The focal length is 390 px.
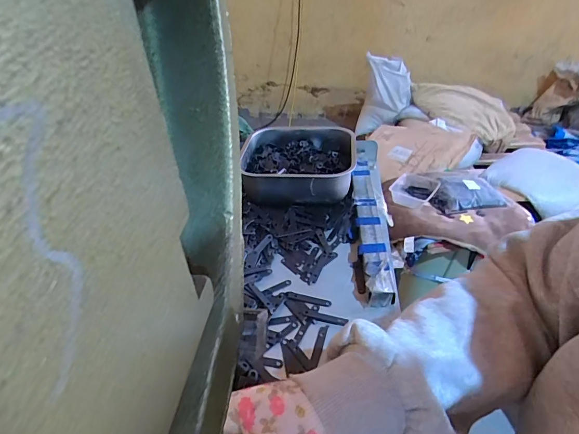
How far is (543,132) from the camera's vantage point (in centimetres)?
221.6

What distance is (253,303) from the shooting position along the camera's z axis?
0.436 meters

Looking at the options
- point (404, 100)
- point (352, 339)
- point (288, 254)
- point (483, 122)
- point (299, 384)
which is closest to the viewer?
point (299, 384)

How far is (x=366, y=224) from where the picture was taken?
52.5 cm

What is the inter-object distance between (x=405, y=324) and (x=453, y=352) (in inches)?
1.60

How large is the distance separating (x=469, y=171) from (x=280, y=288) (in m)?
1.771

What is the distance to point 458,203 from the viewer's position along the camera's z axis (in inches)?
42.38

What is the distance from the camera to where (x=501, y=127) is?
2.071 meters

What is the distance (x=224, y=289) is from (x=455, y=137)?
2.111 metres

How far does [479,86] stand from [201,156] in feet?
8.870

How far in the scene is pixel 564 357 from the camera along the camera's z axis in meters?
0.261

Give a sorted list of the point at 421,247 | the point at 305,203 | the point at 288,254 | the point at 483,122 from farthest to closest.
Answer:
the point at 483,122
the point at 421,247
the point at 305,203
the point at 288,254

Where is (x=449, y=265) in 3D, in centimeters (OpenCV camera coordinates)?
(42.1, 12.7, 103.2)

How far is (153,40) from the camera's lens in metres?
0.153

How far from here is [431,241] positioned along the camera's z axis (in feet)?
3.231

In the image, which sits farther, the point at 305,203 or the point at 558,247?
the point at 305,203

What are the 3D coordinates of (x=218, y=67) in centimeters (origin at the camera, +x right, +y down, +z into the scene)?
(-2.8, -5.9, 15.5)

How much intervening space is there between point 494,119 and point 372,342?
85.52 inches

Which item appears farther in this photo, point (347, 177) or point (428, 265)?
point (428, 265)

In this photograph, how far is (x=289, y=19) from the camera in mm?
2310

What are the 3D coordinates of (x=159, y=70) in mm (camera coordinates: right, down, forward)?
(-52, -59, 158)

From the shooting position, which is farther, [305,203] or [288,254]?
[305,203]

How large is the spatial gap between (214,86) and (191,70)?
1.1 centimetres
